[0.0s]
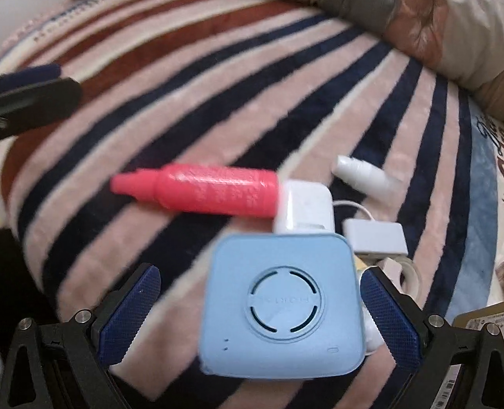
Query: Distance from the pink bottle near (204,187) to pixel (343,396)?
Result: 0.173 m
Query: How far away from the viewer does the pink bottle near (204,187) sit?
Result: 0.148 m
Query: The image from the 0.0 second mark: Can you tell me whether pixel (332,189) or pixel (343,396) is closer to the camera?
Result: Pixel (343,396)
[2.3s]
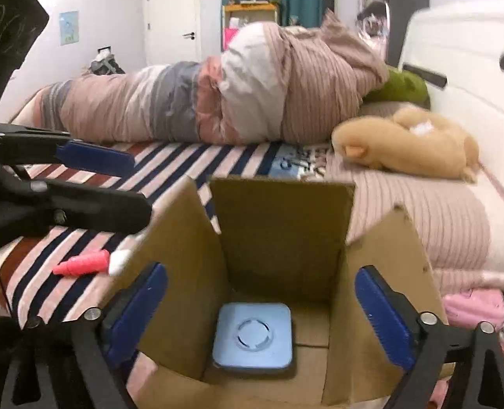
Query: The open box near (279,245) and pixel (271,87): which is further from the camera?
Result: Pixel (271,87)
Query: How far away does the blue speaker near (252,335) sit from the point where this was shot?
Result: 0.226 m
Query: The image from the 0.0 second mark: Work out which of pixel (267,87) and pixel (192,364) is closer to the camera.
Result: Pixel (192,364)
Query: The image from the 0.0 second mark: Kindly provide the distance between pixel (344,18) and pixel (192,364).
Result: 0.603 m
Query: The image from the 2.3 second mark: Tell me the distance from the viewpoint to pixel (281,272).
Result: 0.265 m
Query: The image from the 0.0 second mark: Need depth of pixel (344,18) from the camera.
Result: 0.371 m
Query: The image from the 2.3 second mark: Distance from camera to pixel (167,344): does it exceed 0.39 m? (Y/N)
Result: N
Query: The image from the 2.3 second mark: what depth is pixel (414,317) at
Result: 0.065 m
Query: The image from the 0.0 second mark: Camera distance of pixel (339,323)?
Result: 0.100 m
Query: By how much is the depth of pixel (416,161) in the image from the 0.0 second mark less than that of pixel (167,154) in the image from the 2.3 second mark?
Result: 0.450 m
